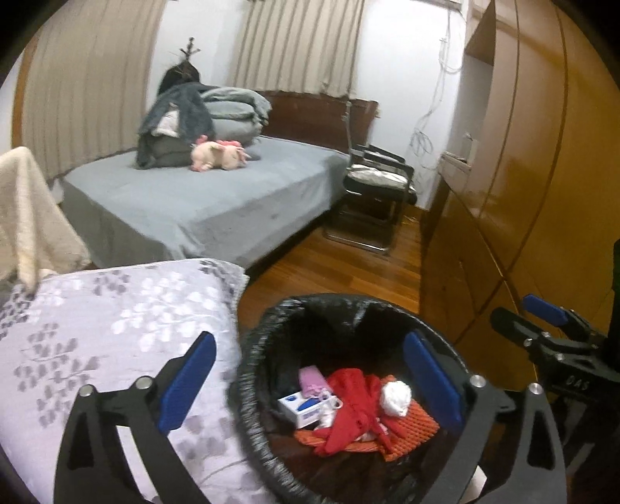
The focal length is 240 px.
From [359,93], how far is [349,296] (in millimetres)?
2293

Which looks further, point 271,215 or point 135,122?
point 135,122

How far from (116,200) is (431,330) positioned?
1112 millimetres

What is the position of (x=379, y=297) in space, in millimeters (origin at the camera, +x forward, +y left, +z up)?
(1209, -369, -175)

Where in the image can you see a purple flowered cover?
(97, 318)

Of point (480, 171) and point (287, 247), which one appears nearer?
point (480, 171)

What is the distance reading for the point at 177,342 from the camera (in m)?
0.27

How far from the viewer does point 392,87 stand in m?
1.70

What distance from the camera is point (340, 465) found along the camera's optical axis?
0.23m

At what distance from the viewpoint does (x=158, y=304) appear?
31.8 centimetres

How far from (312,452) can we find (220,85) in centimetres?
340.3

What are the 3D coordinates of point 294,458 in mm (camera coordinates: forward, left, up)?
(190, 16, -206)

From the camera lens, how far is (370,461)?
262mm

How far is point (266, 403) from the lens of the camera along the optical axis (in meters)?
0.23

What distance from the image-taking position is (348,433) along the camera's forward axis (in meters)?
0.26

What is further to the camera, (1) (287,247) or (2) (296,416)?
(1) (287,247)

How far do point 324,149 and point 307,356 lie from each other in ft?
6.59

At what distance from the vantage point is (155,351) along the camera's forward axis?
0.25 metres
